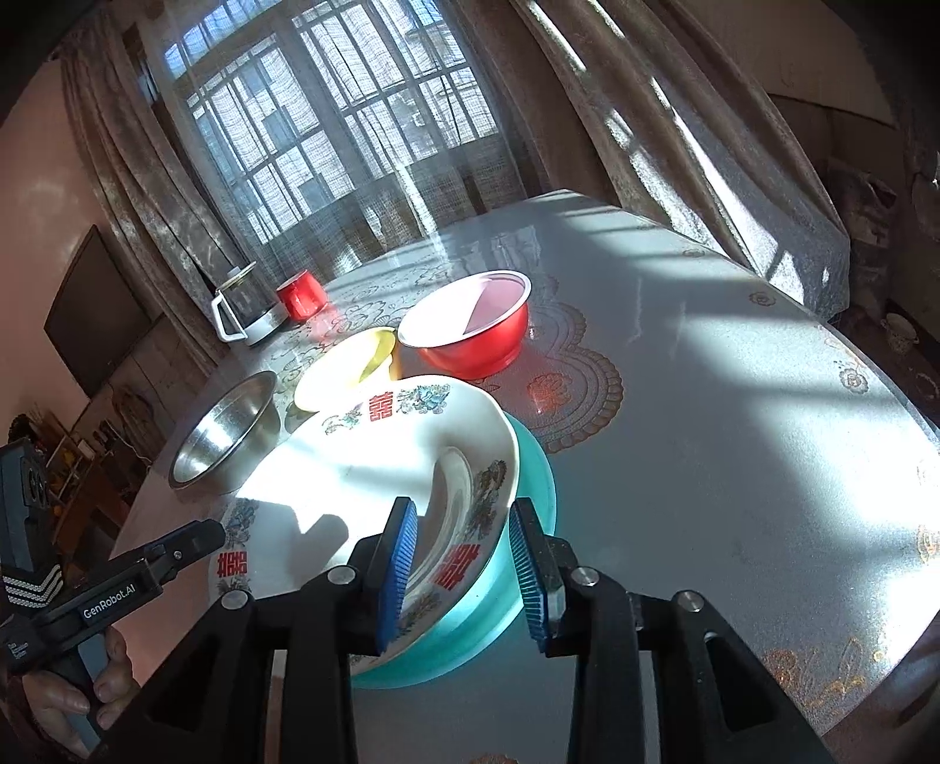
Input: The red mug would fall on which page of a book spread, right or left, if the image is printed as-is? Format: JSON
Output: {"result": "left"}
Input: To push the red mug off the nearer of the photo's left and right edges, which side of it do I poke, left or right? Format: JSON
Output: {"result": "right"}
